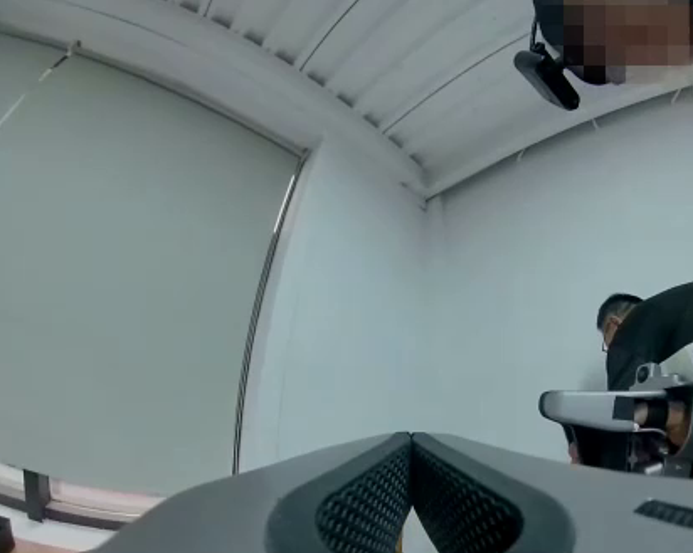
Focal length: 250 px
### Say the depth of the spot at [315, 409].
40.6in

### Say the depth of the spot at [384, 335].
52.0in

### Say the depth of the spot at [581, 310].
31.5in

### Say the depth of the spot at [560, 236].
38.0in

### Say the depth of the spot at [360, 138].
55.4in

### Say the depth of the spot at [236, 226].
47.6in

